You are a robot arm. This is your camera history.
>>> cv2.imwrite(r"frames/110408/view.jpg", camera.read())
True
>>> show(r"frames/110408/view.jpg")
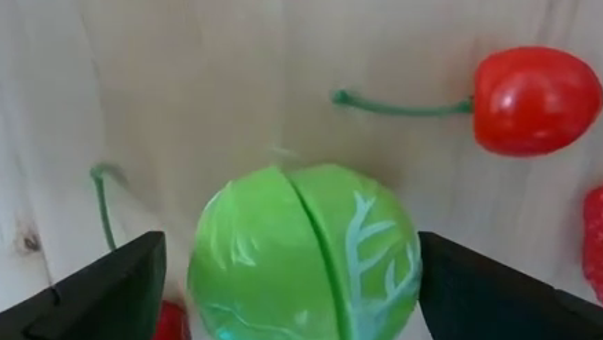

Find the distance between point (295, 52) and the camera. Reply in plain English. I'd say 10 cm.
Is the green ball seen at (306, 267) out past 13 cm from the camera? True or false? false
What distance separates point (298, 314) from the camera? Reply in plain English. 9 cm from the camera.
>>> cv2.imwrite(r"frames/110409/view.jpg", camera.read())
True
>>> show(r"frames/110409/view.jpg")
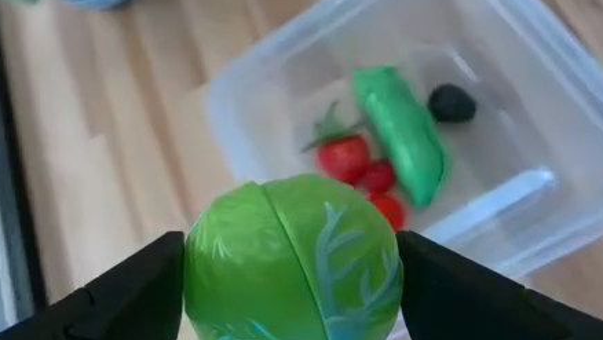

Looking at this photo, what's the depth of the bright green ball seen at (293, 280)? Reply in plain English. It's roughly 9 cm from the lens.
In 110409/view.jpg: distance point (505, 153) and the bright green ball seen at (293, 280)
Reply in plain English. Roughly 22 cm.
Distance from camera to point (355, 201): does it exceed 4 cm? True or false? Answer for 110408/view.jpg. true
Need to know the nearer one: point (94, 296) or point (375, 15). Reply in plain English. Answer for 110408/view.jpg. Looks like point (94, 296).
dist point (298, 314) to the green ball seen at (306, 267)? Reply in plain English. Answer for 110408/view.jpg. Around 1 cm.
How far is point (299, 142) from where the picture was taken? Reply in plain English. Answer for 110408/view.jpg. Roughly 11 cm from the viewpoint.
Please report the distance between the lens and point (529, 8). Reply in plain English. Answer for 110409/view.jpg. 22 cm, roughly.
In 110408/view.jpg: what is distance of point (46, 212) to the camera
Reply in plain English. Roughly 11 cm.
